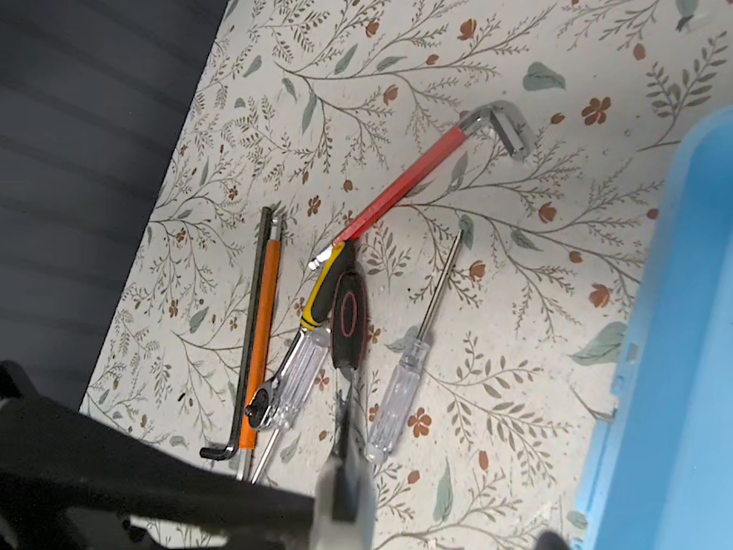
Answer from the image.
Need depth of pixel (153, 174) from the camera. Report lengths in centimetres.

about 70.7 centimetres

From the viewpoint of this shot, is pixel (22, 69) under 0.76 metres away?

yep

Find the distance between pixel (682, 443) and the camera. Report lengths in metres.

about 0.241 metres

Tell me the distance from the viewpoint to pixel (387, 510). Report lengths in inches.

about 13.7 inches

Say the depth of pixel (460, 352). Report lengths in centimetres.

about 33.6 centimetres

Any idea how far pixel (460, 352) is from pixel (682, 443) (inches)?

about 5.0 inches

